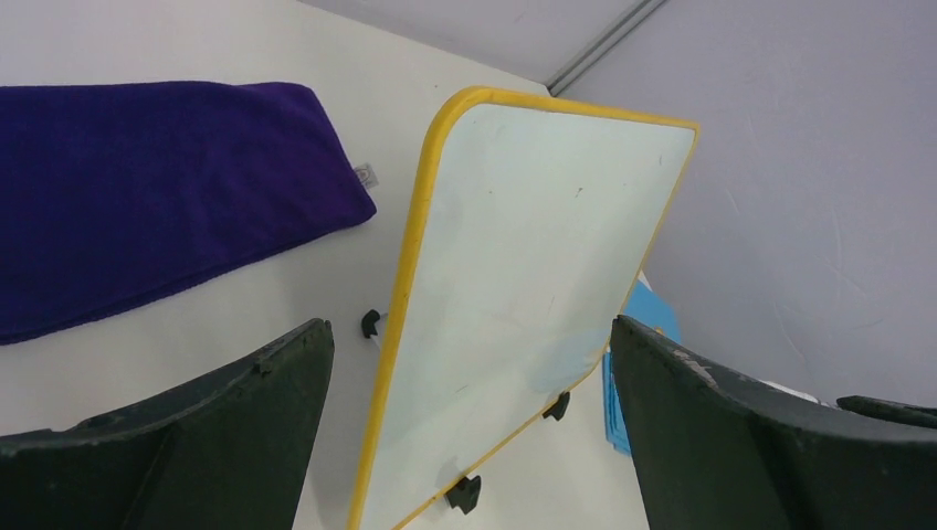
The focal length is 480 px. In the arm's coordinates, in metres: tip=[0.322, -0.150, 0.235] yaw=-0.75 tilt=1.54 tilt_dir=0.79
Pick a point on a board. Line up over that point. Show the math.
Board: pixel (548, 173)
Where the gripper would land: (242, 472)
Gap right in the image ≈ 0.058 m
Gap up in the image ≈ 0.114 m
Image right, in the arm's axes = (cos(yaw), sin(yaw)) = (cos(-0.75), sin(-0.75)) = (0.732, -0.682)
Image up, in the arm's axes = (-sin(yaw), cos(yaw)) = (0.682, 0.732)
Move = gap right × image right + gap up × image up = 0.058 × (0.732, -0.682) + 0.114 × (0.682, 0.732) = (0.120, 0.044) m
New position = tip + move = (0.322, -0.150) + (0.120, 0.044) = (0.442, -0.106) m
Length of the move = √(0.120² + 0.044²) = 0.128 m
Lined up before the move (within 0.02 m)? 0.128 ≥ 0.02, so no
